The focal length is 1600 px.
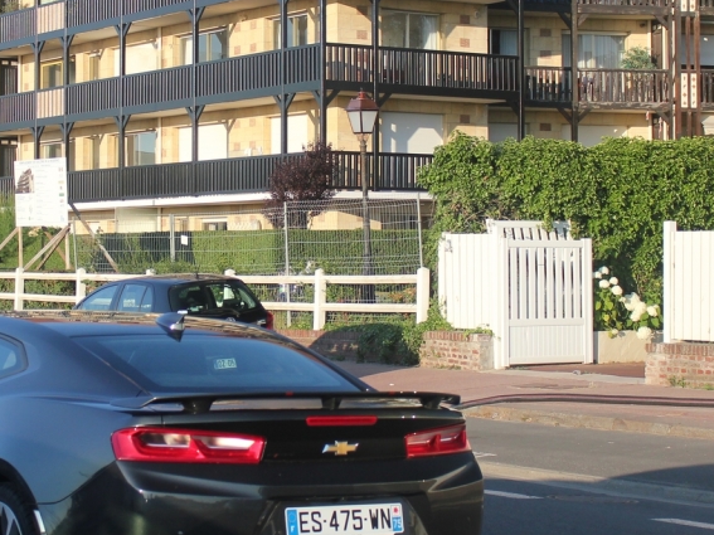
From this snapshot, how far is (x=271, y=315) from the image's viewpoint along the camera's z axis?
80.5 ft

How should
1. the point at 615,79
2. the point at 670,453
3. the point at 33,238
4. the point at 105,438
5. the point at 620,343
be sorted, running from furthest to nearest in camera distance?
1. the point at 615,79
2. the point at 33,238
3. the point at 620,343
4. the point at 670,453
5. the point at 105,438

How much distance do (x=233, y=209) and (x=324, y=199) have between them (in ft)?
18.6

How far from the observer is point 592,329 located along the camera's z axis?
23.8m

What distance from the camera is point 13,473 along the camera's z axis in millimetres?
6473

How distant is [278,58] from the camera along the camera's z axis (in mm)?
40609

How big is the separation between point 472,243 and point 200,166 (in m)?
20.6

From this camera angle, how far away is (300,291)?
27.7 metres

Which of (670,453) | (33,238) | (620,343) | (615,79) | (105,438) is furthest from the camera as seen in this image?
(615,79)

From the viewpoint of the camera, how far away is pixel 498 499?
464 inches

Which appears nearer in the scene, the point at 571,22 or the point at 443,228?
the point at 443,228

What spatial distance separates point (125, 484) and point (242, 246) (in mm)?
23789

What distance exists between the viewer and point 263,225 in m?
40.3

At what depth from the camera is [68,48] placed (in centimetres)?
4923

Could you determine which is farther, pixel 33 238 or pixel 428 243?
pixel 33 238

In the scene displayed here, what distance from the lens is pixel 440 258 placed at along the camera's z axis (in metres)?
23.9

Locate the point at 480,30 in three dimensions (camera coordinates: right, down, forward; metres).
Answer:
(3.36, -6.47, 43.77)

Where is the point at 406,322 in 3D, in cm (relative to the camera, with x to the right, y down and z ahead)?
(74, 84, 2471)

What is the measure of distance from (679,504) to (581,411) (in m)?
5.58

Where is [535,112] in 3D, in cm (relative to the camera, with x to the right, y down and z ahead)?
(495, -432, 4480)

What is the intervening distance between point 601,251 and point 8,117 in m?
29.9

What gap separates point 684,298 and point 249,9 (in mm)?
25052

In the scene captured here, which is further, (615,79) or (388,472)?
(615,79)
